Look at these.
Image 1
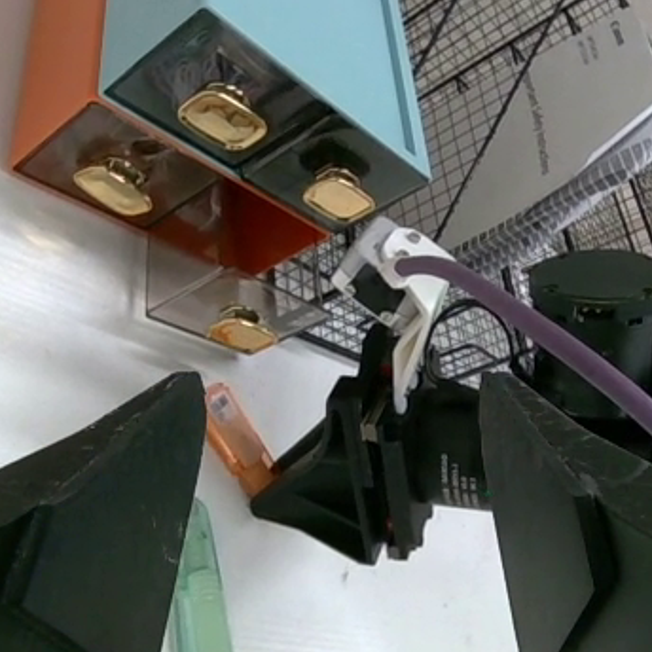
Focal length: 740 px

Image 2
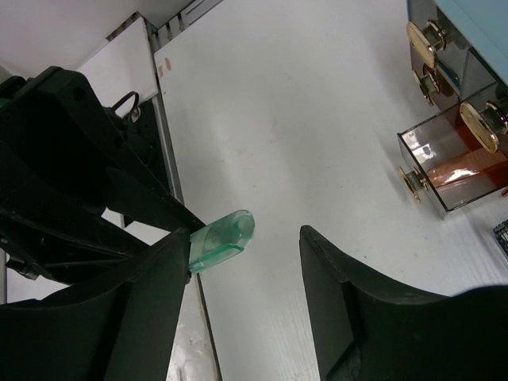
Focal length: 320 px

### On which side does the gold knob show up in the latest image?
Right.

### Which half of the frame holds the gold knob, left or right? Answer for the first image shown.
Left.

